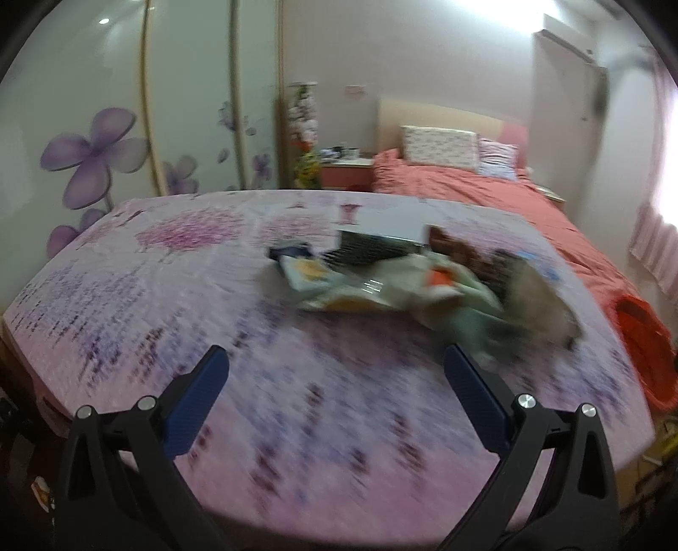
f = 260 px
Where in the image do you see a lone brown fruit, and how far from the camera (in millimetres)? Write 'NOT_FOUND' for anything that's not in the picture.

NOT_FOUND

Point to a lavender-print cloth. Write 'NOT_FOUND' for anything that's not in the picture.

column 178, row 271

What's the camera's distance to the point at column 465, row 126, in millimetres? No need to be exact.

About 1815 mm.

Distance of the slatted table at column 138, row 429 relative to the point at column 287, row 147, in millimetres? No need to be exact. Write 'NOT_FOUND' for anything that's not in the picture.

NOT_FOUND

How far is the point at column 526, row 215 from me, looking through this camera, in millimetres? No need to be exact.

Approximately 1233 mm.

